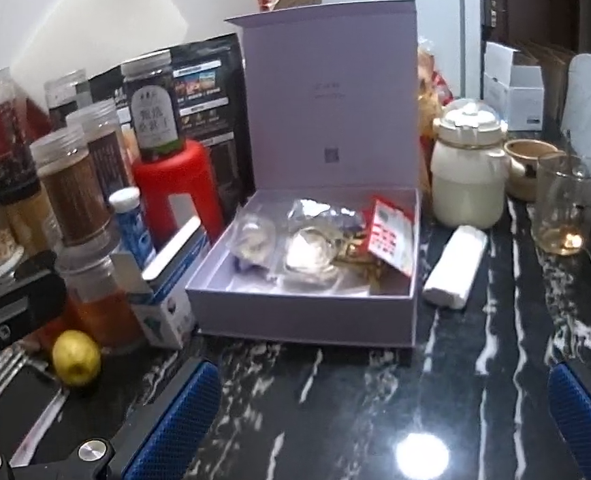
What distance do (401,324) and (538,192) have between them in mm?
252

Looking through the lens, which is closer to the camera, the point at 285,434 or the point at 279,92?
the point at 285,434

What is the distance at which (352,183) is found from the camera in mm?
536

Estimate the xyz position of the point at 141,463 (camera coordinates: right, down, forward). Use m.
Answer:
(-0.035, 0.047, 0.077)

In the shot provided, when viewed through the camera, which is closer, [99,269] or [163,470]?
[163,470]

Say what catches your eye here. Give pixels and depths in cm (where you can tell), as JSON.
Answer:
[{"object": "white roll", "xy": [455, 265], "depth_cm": 42.3}, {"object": "cream jug", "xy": [469, 177], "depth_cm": 46.0}, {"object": "glass cup", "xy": [568, 204]}]

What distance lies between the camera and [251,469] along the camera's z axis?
0.287 meters

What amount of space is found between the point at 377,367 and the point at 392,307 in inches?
2.22

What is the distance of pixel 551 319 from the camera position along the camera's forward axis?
352 millimetres

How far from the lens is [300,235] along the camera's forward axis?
1.580ft

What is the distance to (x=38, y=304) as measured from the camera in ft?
0.444

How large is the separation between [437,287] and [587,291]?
0.571ft

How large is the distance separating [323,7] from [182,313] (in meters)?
0.369

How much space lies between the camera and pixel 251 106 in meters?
0.536

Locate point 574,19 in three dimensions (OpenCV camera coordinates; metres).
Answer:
(2.402, -2.049, 2.778)

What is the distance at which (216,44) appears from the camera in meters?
0.527

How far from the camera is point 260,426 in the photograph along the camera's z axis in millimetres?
321

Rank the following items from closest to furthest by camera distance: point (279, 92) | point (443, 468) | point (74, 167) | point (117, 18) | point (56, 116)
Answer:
point (443, 468)
point (74, 167)
point (56, 116)
point (279, 92)
point (117, 18)
